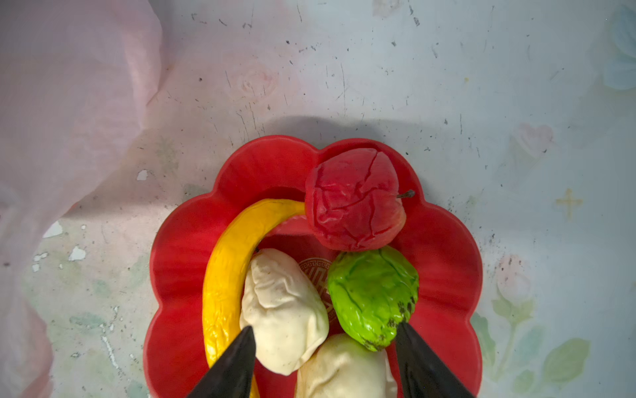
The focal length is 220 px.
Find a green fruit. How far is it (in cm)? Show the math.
Position in the image: (373, 296)
Edges: (341, 326), (401, 254)
Apparent size = sqrt((401 - 341)^2 + (326 - 254)^2) = 94 px
True size ≈ 6.7 cm
Distance = focal length * true size / apparent size = 220 * 6.7 / 94 = 15.7 cm
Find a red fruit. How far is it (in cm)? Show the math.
Position in the image: (354, 200)
Edges: (305, 212), (398, 191)
Apparent size = sqrt((398 - 305)^2 + (212 - 191)^2) = 95 px
True size ≈ 6.0 cm
Distance = focal length * true size / apparent size = 220 * 6.0 / 95 = 13.9 cm
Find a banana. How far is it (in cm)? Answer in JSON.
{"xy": [227, 275], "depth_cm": 16.2}
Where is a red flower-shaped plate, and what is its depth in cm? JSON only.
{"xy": [447, 275], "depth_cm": 18.2}
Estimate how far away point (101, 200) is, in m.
0.22
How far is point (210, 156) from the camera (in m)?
0.22
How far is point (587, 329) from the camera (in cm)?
21.6
